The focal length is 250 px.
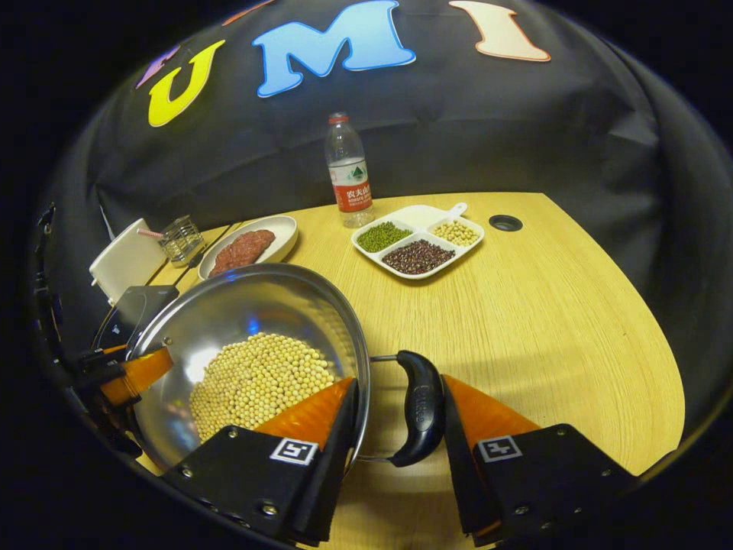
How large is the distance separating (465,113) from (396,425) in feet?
1.770

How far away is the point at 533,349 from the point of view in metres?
0.170

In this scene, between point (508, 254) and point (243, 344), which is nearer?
point (243, 344)

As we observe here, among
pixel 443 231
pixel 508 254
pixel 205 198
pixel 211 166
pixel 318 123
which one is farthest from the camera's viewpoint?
pixel 205 198

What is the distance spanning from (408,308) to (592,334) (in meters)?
0.199

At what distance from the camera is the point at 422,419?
99mm

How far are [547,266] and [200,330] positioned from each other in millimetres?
428

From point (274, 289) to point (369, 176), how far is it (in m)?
0.356

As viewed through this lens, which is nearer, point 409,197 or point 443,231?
point 443,231

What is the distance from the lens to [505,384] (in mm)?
155

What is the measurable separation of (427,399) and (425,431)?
20 mm

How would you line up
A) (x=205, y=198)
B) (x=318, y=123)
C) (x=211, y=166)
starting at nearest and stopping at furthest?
(x=318, y=123), (x=211, y=166), (x=205, y=198)

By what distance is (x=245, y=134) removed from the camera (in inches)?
16.64

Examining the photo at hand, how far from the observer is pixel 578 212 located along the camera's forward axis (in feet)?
1.269

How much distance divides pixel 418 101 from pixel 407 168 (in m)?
0.166

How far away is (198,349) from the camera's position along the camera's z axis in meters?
0.227

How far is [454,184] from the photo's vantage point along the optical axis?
0.449m

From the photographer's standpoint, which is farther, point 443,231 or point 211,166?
point 211,166

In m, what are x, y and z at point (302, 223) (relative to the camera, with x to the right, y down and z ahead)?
(-0.133, -0.120, 0.484)

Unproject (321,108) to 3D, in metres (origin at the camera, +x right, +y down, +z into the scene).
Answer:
(-0.104, -0.380, 0.379)

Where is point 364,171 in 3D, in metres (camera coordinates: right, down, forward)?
(-0.007, -0.189, 0.364)

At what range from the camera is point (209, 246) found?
19.53 inches

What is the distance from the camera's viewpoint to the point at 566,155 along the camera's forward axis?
1.054ft
